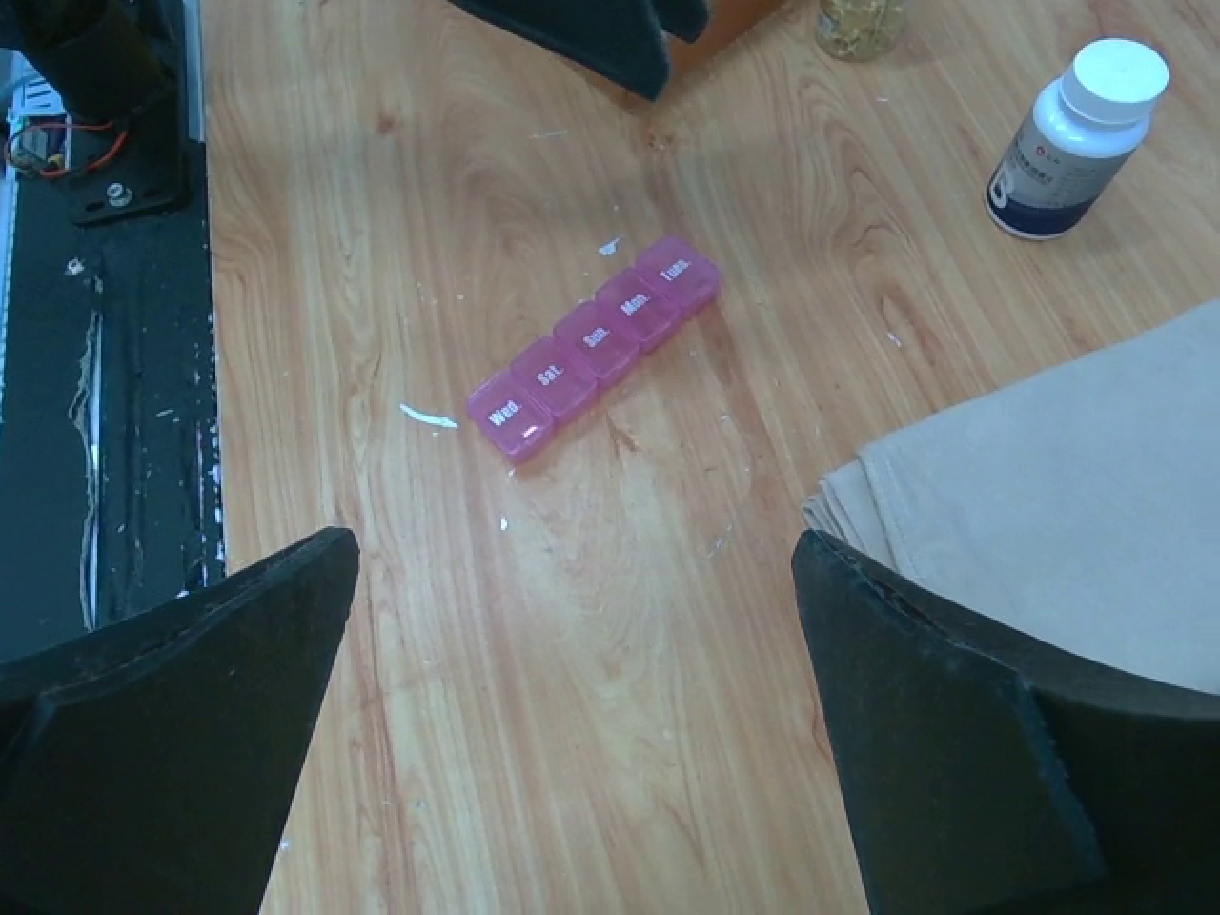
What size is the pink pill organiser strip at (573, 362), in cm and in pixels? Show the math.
Physical span ≈ 14.2 cm
Edge pixels: (488, 436), (699, 254)
Span in pixels = sqrt((699 - 488)^2 + (436 - 254)^2) = 279 px
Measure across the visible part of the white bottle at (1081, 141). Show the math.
Physical span ≈ 4.9 cm
Edge pixels: (1035, 105), (1118, 170)
Span in pixels = sqrt((1118 - 1035)^2 + (170 - 105)^2) = 105 px
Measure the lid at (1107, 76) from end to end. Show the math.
Physical span ≈ 3.9 cm
Edge pixels: (1076, 58), (1154, 105)
Span in pixels = sqrt((1154 - 1076)^2 + (105 - 58)^2) = 91 px
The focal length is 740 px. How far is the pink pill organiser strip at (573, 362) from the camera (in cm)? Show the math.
Distance from the camera = focal length * physical span / span in pixels = 740 * 14.2 / 279 = 37.7 cm
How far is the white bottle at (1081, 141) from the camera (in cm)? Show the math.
Distance from the camera = focal length * physical span / span in pixels = 740 * 4.9 / 105 = 34.5 cm
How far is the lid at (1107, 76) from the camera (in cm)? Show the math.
Distance from the camera = focal length * physical span / span in pixels = 740 * 3.9 / 91 = 31.7 cm
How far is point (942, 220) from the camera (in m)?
0.404
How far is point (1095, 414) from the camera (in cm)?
32.9
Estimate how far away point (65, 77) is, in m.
0.428
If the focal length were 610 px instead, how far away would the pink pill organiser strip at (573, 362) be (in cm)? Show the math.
Distance from the camera = focal length * physical span / span in pixels = 610 * 14.2 / 279 = 31.0 cm
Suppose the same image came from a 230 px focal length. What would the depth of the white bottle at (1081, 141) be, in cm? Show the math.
Distance from the camera = focal length * physical span / span in pixels = 230 * 4.9 / 105 = 10.7 cm
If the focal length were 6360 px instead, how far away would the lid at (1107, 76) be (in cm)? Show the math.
Distance from the camera = focal length * physical span / span in pixels = 6360 * 3.9 / 91 = 272.6 cm
